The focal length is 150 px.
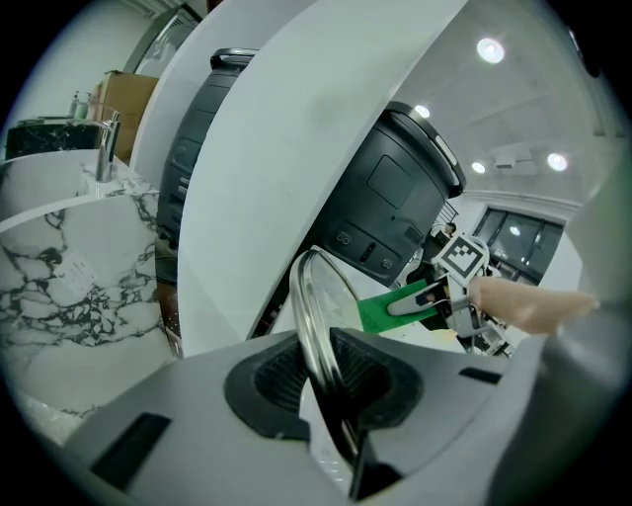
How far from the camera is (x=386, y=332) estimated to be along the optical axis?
14.03 inches

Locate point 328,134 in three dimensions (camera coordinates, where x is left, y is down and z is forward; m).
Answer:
(-0.015, -0.148, 0.158)

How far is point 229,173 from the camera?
185mm

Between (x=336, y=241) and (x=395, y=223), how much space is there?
229mm

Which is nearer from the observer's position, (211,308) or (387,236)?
(211,308)

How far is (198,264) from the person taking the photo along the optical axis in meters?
0.242

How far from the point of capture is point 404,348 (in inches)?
2.55

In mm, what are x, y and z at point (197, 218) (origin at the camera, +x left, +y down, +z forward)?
(202, -58, 212)

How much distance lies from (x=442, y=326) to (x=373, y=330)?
0.448 ft

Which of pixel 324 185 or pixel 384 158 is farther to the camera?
pixel 384 158

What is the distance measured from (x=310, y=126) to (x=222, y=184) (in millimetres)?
149

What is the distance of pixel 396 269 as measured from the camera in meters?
0.597

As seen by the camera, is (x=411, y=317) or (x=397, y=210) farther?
(x=397, y=210)

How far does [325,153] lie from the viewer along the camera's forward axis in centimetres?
16.6

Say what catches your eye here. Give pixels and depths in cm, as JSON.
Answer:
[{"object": "green sponge", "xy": [375, 314], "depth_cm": 26.1}]

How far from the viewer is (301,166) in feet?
0.574

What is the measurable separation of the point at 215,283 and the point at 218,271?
0.101 ft

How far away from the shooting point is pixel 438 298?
0.652 feet
